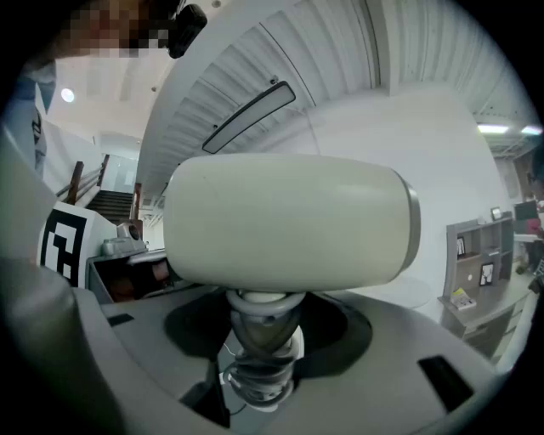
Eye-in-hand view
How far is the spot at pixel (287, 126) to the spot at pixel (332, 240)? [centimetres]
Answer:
approximately 180.9 centimetres
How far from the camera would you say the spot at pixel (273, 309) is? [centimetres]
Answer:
approximately 6.0 centimetres
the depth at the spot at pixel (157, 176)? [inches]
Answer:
approximately 83.1 inches
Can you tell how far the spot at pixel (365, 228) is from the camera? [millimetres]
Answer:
approximately 46 millimetres
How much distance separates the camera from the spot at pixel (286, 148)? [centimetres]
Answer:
approximately 141.7 centimetres
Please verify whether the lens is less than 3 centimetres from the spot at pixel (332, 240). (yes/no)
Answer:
no
